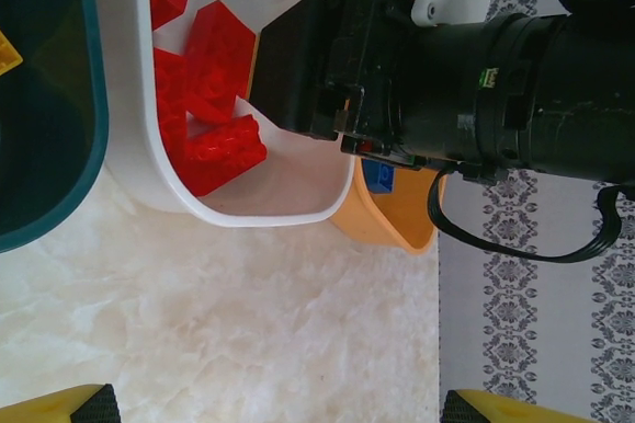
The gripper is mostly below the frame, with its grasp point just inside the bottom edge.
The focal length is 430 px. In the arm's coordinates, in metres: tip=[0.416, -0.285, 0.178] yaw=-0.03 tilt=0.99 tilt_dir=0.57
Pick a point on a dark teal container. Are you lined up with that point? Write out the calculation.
Dark teal container: at (43, 204)
Going straight down, the gripper lands at: (3, 333)
Gap right in the image ≈ -0.010 m, after correcting for the viewing angle (in raw pixels, the point is right of the landing spot)
Gap up in the image ≈ 0.053 m
Image right, in the arm's axes = (cos(yaw), sin(yaw)) = (cos(-0.03), sin(-0.03)) = (1.000, -0.030)
Image up, in the arm's axes = (-sin(yaw), cos(yaw)) = (0.030, 1.000)
Move = gap right × image right + gap up × image up = -0.010 × (1.000, -0.030) + 0.053 × (0.030, 1.000) = (-0.008, 0.053) m
Goal = tip + move = (0.416, -0.285) + (-0.008, 0.053) = (0.408, -0.232) m
Distance to move = √((-0.008)² + 0.053²) = 0.054 m
Lined up (within 0.02 m)? 0.054 ≥ 0.02, so no
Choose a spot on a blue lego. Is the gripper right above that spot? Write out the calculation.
Blue lego: at (377, 176)
Going straight down, the gripper lands at: (3, 333)
Gap right in the image ≈ 0.296 m
Gap up in the image ≈ 0.116 m
Image right, in the arm's axes = (cos(yaw), sin(yaw)) = (cos(-0.03), sin(-0.03)) = (1.000, -0.030)
Image up, in the arm's axes = (-sin(yaw), cos(yaw)) = (0.030, 1.000)
Move = gap right × image right + gap up × image up = 0.296 × (1.000, -0.030) + 0.116 × (0.030, 1.000) = (0.299, 0.107) m
Goal = tip + move = (0.416, -0.285) + (0.299, 0.107) = (0.715, -0.178) m
Distance to move = √(0.299² + 0.107²) = 0.318 m
Lined up (within 0.02 m)? 0.318 ≥ 0.02, so no
